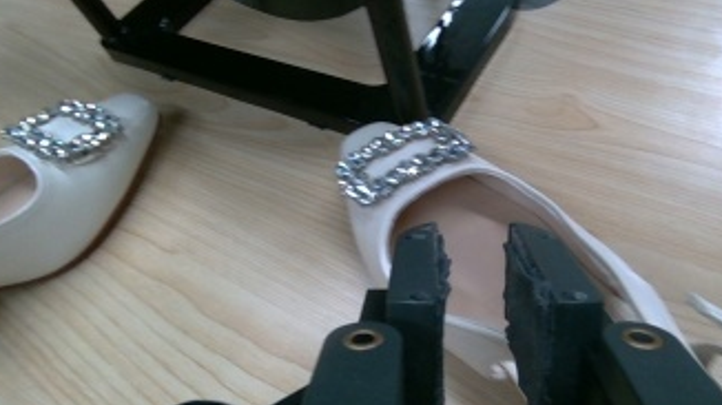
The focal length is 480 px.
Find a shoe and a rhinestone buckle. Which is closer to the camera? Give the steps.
Shoe: pixel (49, 187), depth ≈ 22.9 cm
Rhinestone buckle: pixel (366, 189), depth ≈ 19.8 cm
Depths: 19.8 < 22.9
Closer to the camera: rhinestone buckle
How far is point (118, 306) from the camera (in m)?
0.24
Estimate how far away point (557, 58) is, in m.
0.28
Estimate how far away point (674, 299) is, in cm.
19.6
